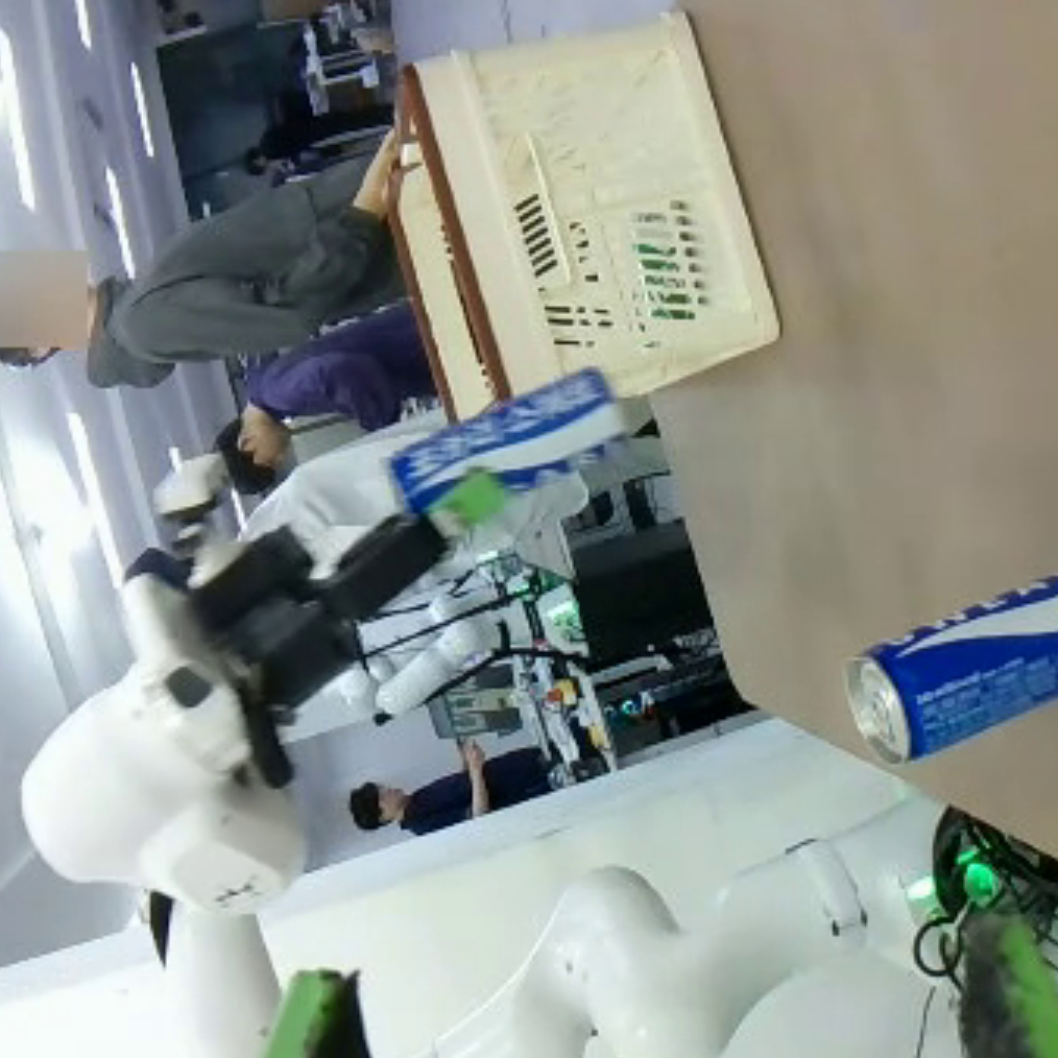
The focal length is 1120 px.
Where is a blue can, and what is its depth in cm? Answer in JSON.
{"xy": [1015, 652], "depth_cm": 46.2}
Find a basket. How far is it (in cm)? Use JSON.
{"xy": [599, 245], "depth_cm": 71.9}
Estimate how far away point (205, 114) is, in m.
5.854
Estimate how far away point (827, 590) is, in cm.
85.1
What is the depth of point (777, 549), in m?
0.926
